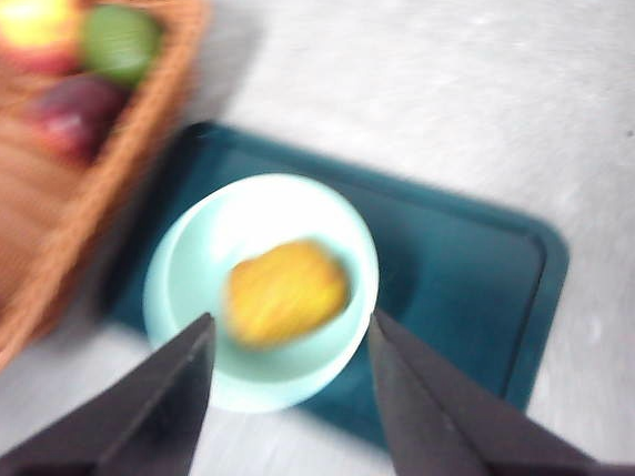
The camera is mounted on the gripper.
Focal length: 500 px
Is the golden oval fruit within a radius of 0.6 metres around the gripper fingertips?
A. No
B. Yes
B
